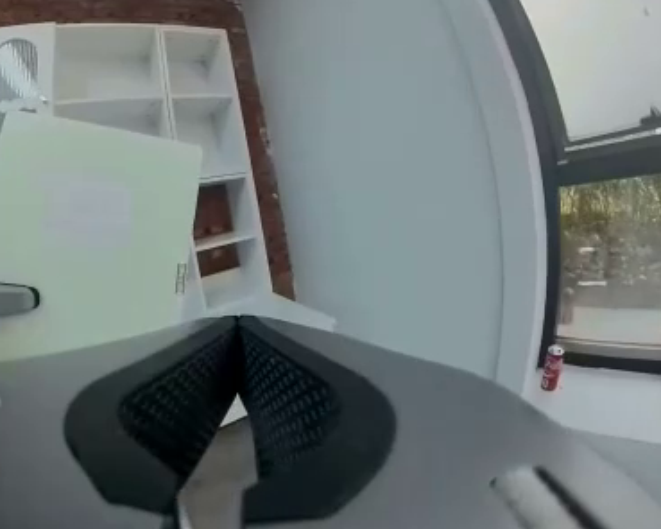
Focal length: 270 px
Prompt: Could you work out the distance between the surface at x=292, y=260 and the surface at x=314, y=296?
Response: 22.7 cm

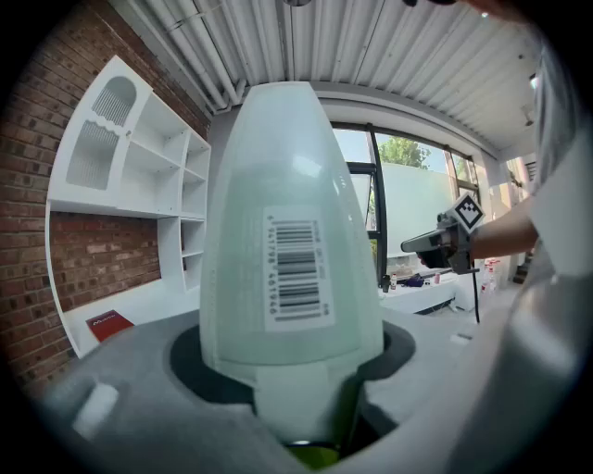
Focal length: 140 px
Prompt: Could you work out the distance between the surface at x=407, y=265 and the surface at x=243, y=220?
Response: 231.4 cm

